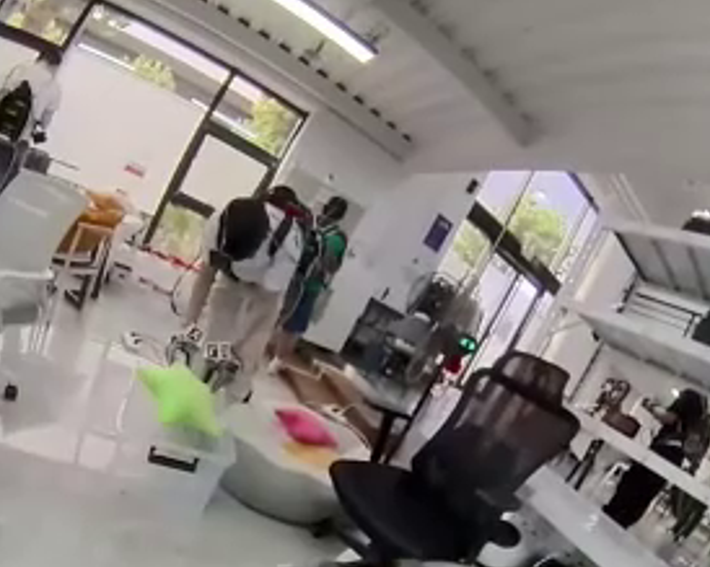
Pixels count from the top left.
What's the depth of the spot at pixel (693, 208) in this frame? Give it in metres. 5.433 metres
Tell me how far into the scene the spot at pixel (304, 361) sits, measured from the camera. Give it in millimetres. 4001 millimetres
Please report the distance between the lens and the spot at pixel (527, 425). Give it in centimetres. 130.5 centimetres
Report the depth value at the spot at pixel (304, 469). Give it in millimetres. 1493 millimetres
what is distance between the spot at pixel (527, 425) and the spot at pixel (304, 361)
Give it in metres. 2.959 metres
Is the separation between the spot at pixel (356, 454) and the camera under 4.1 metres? yes
